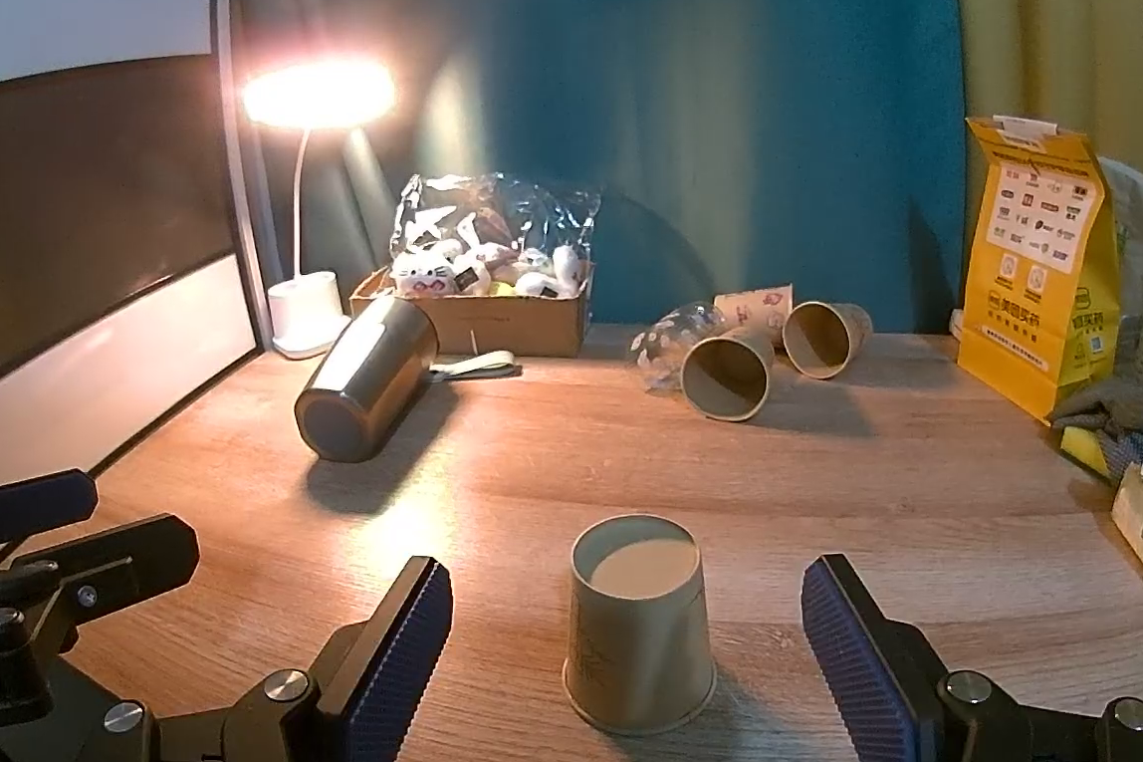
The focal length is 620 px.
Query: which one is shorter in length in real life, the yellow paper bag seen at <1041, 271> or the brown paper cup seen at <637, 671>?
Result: the brown paper cup
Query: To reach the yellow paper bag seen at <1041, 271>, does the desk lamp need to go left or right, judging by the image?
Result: right
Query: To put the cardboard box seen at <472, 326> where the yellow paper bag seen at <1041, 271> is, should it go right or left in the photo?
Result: right
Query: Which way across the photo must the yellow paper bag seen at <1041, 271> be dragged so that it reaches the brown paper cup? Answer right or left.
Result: left
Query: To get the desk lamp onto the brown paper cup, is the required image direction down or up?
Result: down
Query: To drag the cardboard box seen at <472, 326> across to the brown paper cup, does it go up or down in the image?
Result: down
